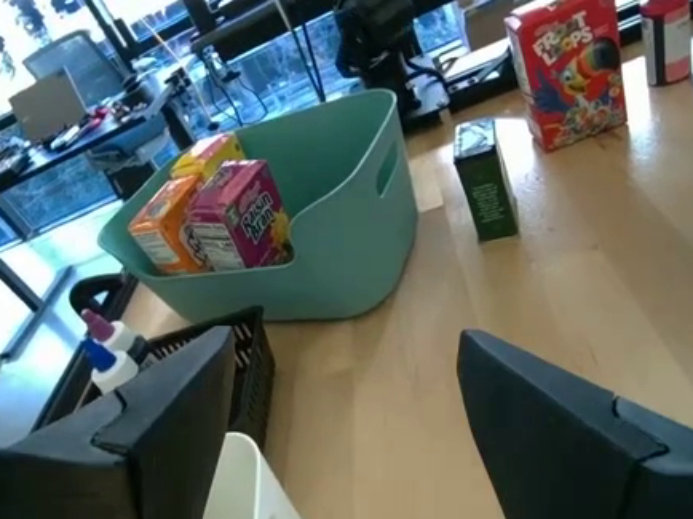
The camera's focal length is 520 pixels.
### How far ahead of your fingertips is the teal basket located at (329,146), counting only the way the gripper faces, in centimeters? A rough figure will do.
Roughly 42 cm.

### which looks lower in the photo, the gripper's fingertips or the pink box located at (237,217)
In the photo, the gripper's fingertips appear lower than the pink box located at (237,217).

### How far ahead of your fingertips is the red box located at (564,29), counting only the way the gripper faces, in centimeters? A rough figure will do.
Roughly 36 cm.

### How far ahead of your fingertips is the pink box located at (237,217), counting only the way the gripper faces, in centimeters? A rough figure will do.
Roughly 31 cm.

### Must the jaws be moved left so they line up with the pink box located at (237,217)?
Yes.

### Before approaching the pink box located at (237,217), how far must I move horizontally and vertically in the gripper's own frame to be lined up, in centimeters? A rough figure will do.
It's 6 cm to the left and 5 cm down.

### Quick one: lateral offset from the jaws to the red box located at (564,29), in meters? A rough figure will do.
About 0.21 m to the right.

